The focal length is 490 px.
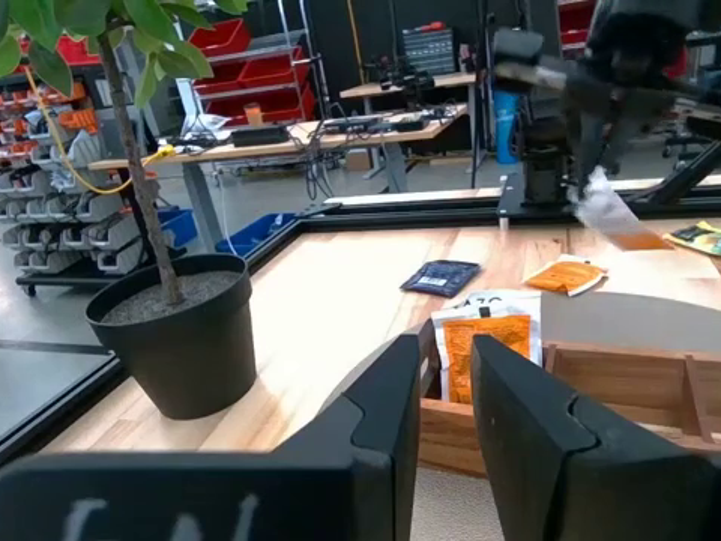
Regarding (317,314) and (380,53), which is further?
(380,53)

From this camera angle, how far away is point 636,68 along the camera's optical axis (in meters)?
0.306

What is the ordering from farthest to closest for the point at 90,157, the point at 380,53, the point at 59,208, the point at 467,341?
1. the point at 380,53
2. the point at 59,208
3. the point at 90,157
4. the point at 467,341

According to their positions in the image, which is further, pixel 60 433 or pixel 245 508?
pixel 60 433

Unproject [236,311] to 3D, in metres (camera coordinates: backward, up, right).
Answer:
(-0.377, -0.031, -0.093)

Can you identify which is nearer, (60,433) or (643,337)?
(643,337)

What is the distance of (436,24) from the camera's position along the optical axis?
360.2cm

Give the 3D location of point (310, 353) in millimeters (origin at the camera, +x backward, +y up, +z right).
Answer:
(-442, -75, -44)

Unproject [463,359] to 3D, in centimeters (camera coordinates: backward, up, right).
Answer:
(-29.1, -5.4, 6.3)

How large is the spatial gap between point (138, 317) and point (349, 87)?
4100 millimetres

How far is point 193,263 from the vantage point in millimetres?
442

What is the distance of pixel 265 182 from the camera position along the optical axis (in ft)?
14.424

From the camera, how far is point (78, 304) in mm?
2955

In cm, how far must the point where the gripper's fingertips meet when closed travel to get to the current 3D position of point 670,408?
24.4

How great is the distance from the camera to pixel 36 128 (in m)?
2.554

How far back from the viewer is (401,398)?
0.241 ft

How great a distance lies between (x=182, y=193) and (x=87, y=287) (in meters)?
0.905

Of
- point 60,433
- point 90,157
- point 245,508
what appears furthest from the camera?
point 90,157

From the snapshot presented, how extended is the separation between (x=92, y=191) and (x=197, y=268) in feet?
8.554

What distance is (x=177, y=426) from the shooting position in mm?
382

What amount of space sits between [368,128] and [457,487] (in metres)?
1.959

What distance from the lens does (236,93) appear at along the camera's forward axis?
4.097 metres

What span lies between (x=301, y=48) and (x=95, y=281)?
2.577 metres

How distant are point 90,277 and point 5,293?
3.011 ft

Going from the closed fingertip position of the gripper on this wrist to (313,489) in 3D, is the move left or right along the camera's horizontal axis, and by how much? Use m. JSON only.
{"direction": "left", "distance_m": 0.023}

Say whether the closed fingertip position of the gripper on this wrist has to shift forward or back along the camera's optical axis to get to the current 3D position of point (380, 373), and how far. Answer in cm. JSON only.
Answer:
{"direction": "back", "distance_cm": 2.5}

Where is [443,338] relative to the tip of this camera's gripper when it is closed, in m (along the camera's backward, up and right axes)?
(-0.195, -0.023, 0.033)
